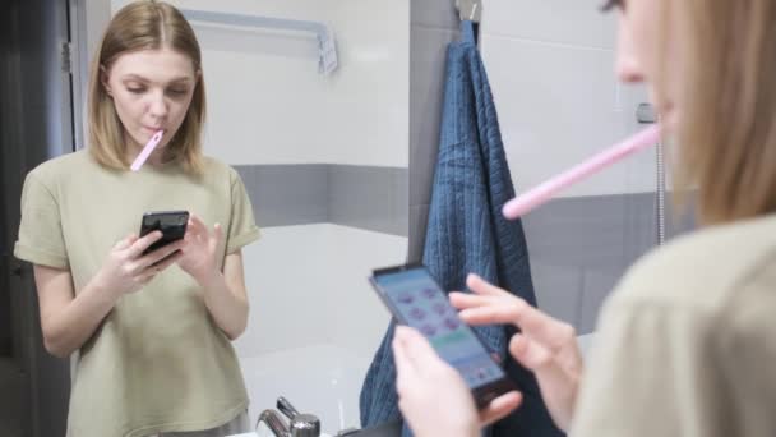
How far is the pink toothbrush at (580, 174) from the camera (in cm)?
65.6
